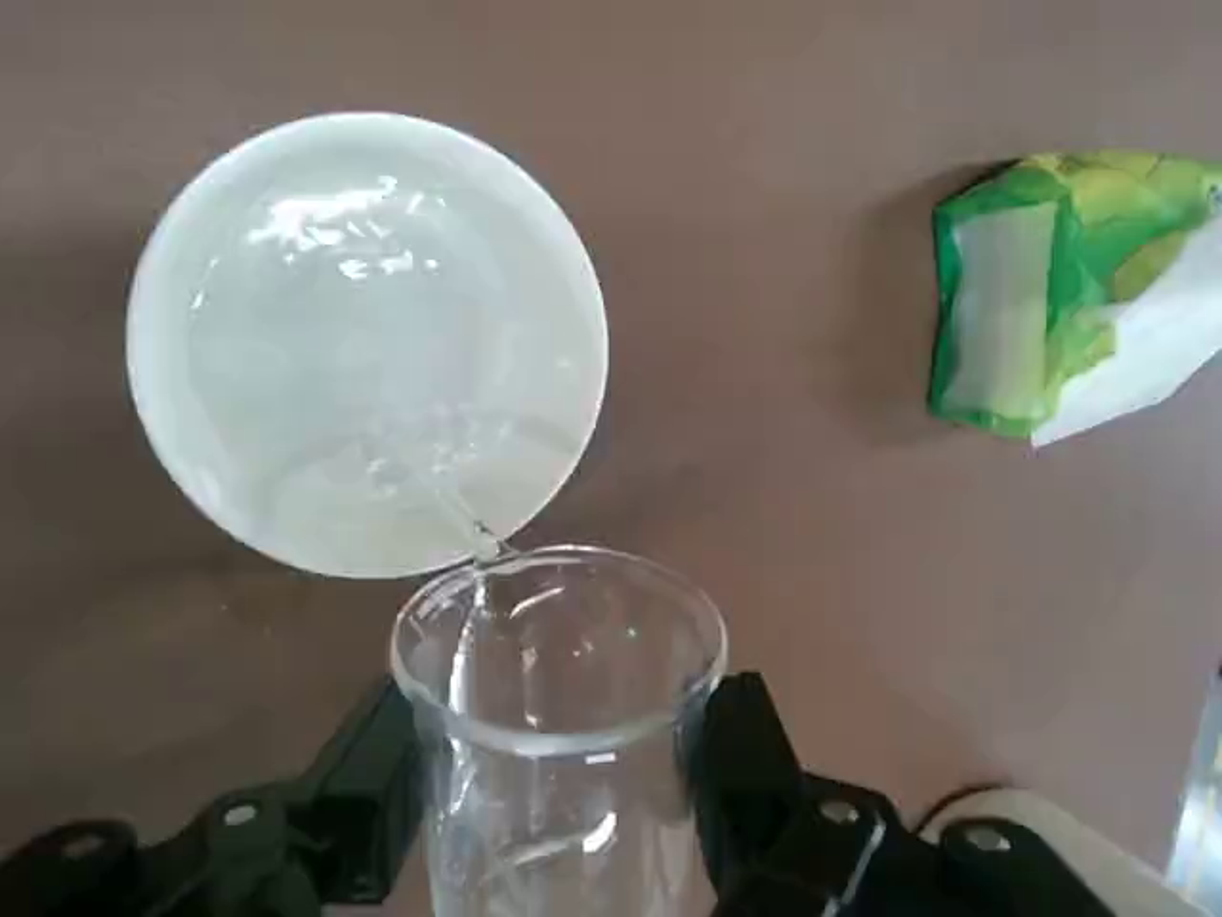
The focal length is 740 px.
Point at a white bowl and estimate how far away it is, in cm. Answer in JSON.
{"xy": [367, 323], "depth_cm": 21.9}
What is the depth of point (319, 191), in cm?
19.4
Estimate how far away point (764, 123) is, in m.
0.267
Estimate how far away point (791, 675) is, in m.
0.353
